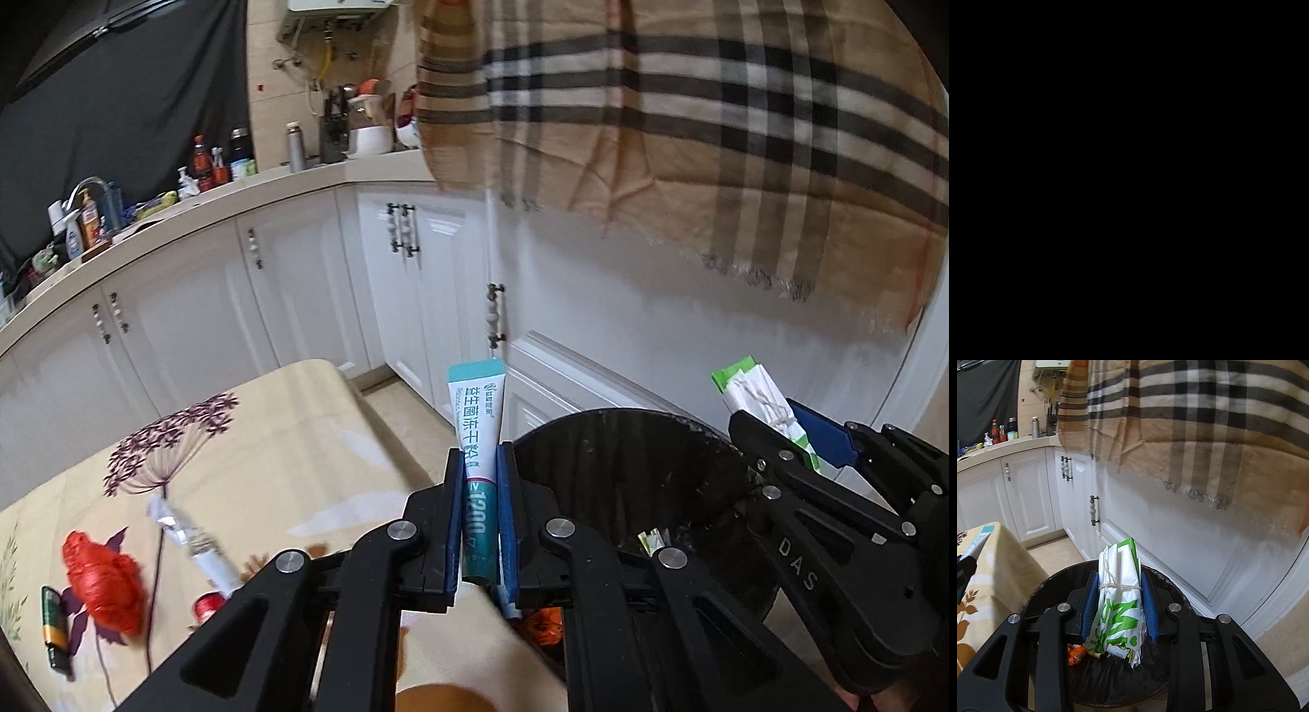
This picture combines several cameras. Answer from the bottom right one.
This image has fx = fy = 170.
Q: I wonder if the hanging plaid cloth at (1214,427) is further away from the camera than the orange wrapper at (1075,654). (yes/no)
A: no
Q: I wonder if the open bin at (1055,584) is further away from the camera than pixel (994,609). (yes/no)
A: yes
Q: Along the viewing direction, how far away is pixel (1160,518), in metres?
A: ~0.354 m
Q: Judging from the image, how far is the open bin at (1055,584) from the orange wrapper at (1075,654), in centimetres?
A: ~14.6 cm
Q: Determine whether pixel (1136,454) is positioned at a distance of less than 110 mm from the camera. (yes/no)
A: no
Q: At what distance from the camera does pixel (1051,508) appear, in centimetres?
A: ~107.3 cm
